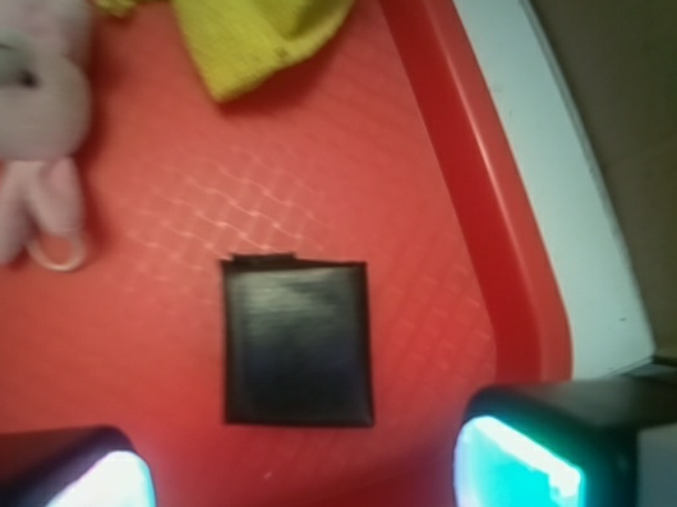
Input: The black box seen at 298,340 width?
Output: 4.0 centimeters
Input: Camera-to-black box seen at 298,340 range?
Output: 11.5 centimeters
